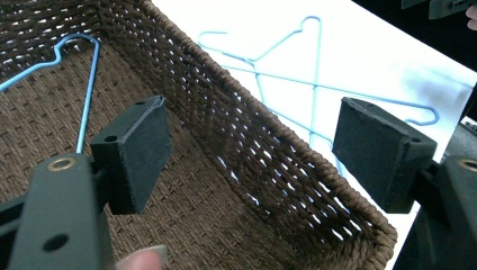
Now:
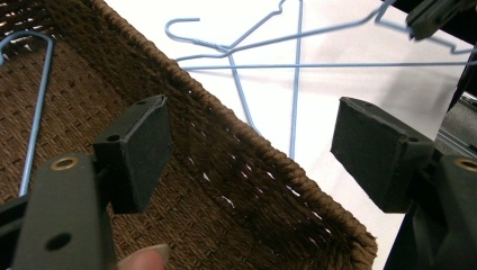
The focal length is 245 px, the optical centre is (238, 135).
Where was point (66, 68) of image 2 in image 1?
[110, 68]
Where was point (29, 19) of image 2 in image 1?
[82, 24]
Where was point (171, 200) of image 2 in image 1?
[202, 194]
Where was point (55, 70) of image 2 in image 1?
[100, 69]
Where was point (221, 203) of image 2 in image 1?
[246, 199]
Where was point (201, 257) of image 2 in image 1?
[228, 246]
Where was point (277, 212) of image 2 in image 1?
[305, 206]
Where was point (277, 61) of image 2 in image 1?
[297, 75]
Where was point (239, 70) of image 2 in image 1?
[263, 81]
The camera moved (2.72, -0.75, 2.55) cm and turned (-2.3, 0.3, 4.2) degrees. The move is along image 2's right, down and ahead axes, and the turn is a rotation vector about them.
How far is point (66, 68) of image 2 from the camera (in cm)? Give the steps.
Match in image 1: (110, 68)
Lens distortion: small
Without the rotation = (110, 68) rotated by (2.3, -0.3, -4.2) degrees = (102, 67)
Shift in x = 102 - 66 = 36 px
Pixels from centre = 102 - 238 = -136 px
Depth = (focal length · move right - pixels from centre · move ahead) / shift = (245 · 2.72 - (-136) · 2.55) / 36 = (666.4 - (-346.8)) / 36 = 1013.2 / 36 = 28.1 cm
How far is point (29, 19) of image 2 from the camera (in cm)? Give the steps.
Match in image 1: (82, 24)
Lens distortion: small
Without the rotation = (82, 24) rotated by (2.3, -0.3, -4.2) degrees = (69, 24)
Shift in x = 69 - 29 = 40 px
Pixels from centre = 69 - 238 = -169 px
Depth = (focal length · move right - pixels from centre · move ahead) / shift = (245 · 2.72 - (-169) · 2.55) / 40 = (666.4 - (-430.95)) / 40 = 1097.35 / 40 = 27.4 cm
